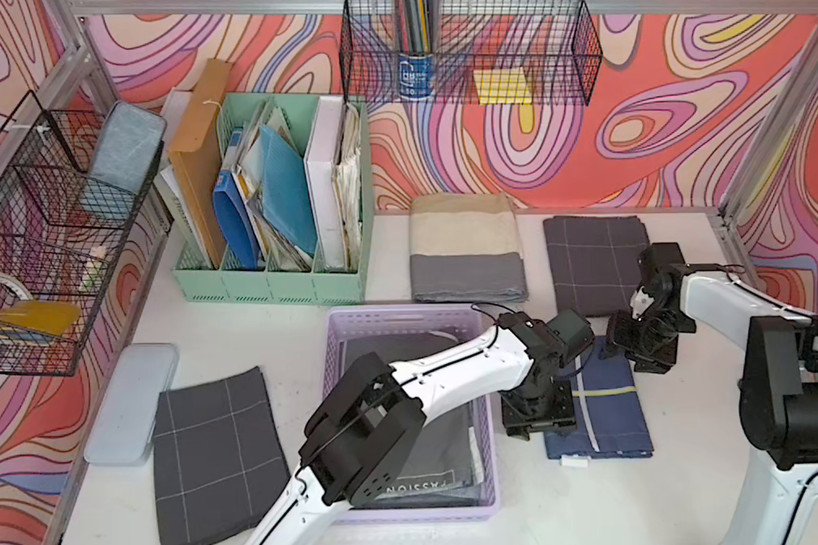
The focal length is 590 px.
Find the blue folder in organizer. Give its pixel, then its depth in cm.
(230, 207), 97.0 cm
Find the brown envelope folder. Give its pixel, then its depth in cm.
(199, 147), 84.5 cm
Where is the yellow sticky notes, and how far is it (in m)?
(513, 83), 0.929 m
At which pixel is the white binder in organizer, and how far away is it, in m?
(323, 152), 0.949 m
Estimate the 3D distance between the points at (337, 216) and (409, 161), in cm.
25.8
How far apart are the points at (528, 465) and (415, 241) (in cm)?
48.0
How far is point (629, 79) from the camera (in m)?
1.037
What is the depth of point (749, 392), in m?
0.581
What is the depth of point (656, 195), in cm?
125.3
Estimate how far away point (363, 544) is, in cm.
82.9
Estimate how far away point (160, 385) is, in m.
0.950
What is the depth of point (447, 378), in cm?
62.3
